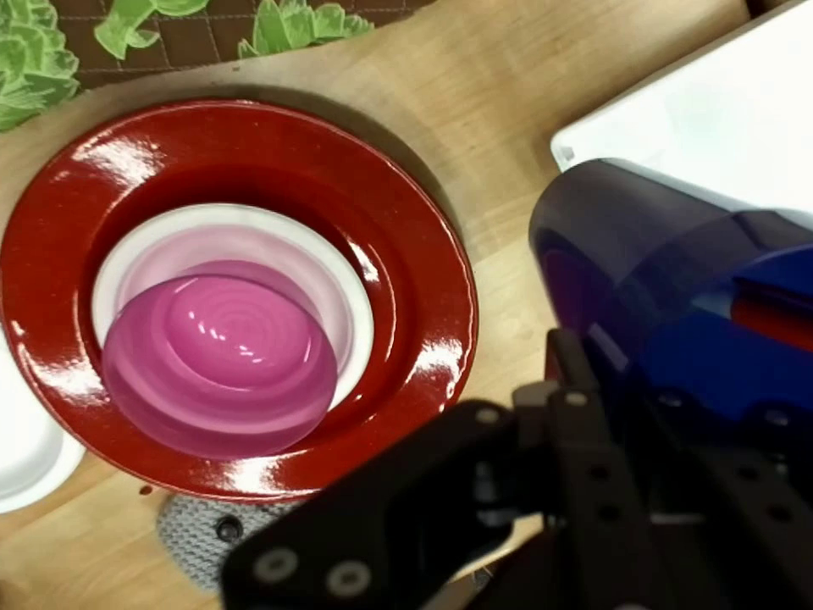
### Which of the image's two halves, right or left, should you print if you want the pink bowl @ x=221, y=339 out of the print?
right

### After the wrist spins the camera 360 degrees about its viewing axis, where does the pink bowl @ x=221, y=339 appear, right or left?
left

